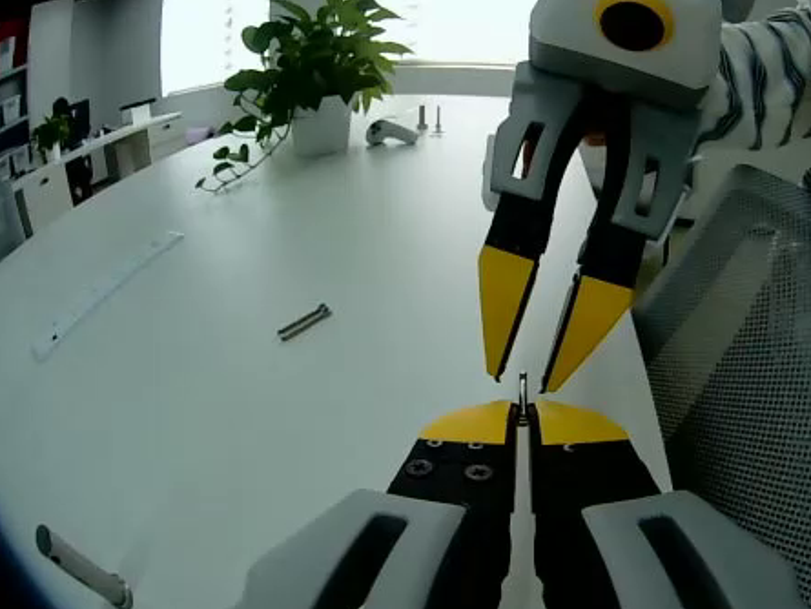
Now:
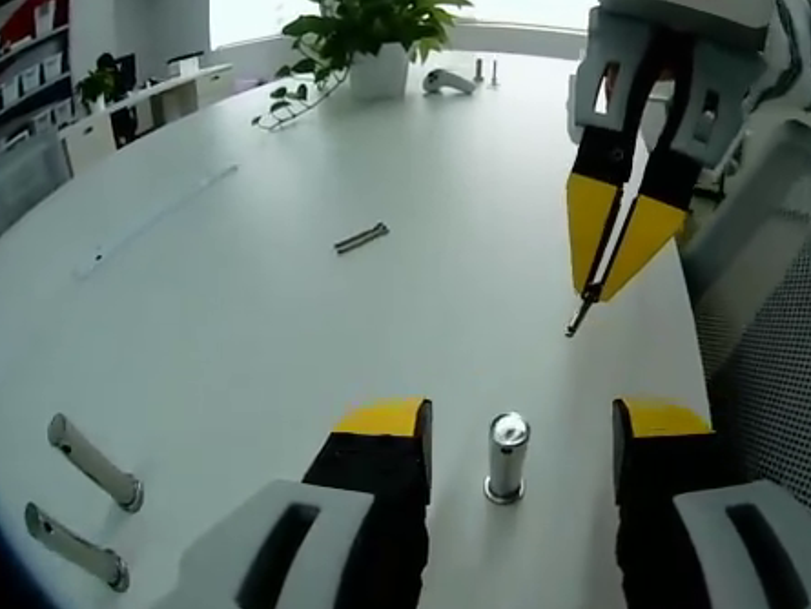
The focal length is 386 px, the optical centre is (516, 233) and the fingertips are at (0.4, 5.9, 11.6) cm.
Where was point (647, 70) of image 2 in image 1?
[572, 132]
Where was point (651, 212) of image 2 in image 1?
[596, 293]
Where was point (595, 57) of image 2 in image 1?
[517, 117]
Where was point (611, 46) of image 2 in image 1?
[536, 106]
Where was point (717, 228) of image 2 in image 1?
[668, 284]
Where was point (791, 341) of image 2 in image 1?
[751, 398]
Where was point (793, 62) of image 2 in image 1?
[733, 106]
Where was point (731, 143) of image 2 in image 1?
[675, 205]
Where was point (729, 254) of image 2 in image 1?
[682, 311]
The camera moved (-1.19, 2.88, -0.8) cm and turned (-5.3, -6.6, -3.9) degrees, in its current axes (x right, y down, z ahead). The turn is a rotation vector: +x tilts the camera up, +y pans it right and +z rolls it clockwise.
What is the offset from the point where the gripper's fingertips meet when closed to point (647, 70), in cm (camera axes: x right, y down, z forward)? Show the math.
Match in image 1: (572, 132)
Lens distortion: too large to triangulate
Depth ≈ 15.5 cm
Right of the camera ≈ 5.9 cm
Down from the camera ≈ -7.3 cm
Offset = (right, down, depth) - fingertips = (5.9, -7.3, 15.5) - (0.4, 5.9, 11.6) = (5.5, -13.2, 3.9) cm
Between the fingers? no
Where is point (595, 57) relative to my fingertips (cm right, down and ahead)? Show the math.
Match in image 1: (517, 117)
Lens distortion: too large to triangulate
Depth ≈ 15.5 cm
Right of the camera ≈ 3.5 cm
Down from the camera ≈ -7.8 cm
Offset = (right, down, depth) - fingertips = (3.5, -7.8, 15.5) - (0.4, 5.9, 11.6) = (3.1, -13.7, 3.9) cm
Between the fingers? no
